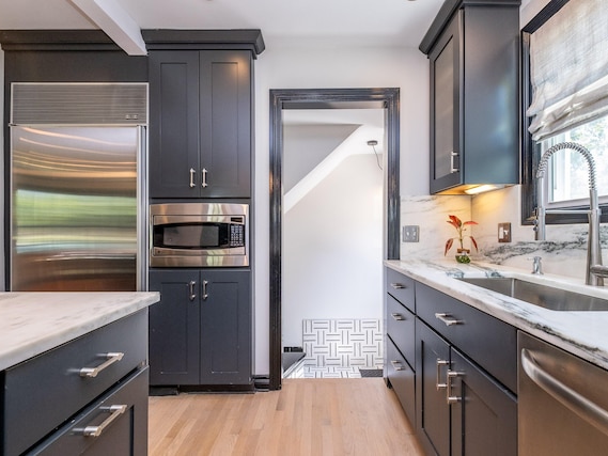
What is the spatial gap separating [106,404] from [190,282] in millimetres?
1489

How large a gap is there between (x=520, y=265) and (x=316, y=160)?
2.44 meters

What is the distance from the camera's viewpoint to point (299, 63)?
2.54 metres

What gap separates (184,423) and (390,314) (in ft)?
4.59

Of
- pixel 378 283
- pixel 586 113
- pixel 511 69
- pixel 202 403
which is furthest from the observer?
pixel 378 283

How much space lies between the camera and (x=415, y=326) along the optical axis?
1.69 metres

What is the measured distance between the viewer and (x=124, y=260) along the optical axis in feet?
7.63

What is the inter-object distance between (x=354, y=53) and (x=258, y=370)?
7.76 ft

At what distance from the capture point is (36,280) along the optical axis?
92.2 inches

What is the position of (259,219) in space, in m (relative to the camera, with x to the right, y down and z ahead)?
(-0.32, -0.06, 2.51)

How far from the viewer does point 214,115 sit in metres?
2.38

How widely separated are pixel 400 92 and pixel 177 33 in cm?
156

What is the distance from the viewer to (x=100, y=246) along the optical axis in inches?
91.6

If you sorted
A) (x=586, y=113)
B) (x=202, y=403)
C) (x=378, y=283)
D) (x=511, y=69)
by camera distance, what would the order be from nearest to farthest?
(x=586, y=113), (x=511, y=69), (x=202, y=403), (x=378, y=283)

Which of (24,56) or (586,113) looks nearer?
(586,113)

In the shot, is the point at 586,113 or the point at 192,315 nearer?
the point at 586,113

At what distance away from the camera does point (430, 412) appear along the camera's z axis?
1475mm

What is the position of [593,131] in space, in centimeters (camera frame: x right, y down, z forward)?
(128, -42, 150)

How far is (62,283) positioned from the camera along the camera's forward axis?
2.33m

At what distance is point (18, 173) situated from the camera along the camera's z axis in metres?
2.34

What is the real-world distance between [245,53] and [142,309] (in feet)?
6.27

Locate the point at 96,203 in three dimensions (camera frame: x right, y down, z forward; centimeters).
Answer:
(-134, -16, 233)

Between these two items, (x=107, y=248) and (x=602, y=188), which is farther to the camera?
(x=107, y=248)
